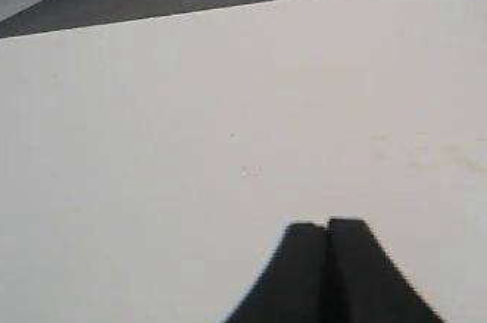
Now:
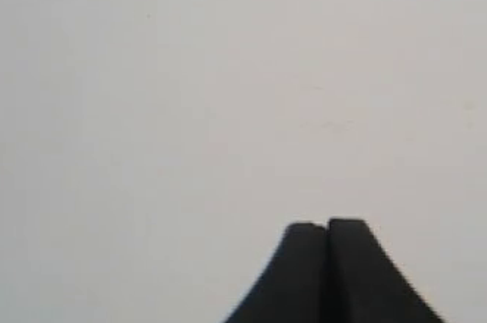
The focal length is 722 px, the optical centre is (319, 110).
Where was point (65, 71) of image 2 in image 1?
out of view
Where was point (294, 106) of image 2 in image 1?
[208, 154]
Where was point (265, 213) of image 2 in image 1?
[182, 266]
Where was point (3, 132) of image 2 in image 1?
out of view
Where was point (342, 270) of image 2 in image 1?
on the gripper
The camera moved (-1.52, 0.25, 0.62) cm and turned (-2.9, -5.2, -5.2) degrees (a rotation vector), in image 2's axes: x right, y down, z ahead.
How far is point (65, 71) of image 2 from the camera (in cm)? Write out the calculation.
In image 1: out of view, so can't triangulate
Estimated depth: about 53.6 cm
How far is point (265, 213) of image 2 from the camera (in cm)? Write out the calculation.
In image 1: (182, 266)
Lens distortion: small
Without the rotation = (182, 266) rotated by (2.9, 5.2, 5.2) degrees = (238, 217)
Shift in x = 238 - 265 = -27 px
Pixels from centre = 238 - 319 = -81 px
Depth = (focal length * move right - pixels from centre * move ahead) / shift = (722 * (-1.52) - (-81) * 0.62) / (-27) = (-1097.44 - (-50.22)) / (-27) = -1047.22 / (-27) = 38.8 cm
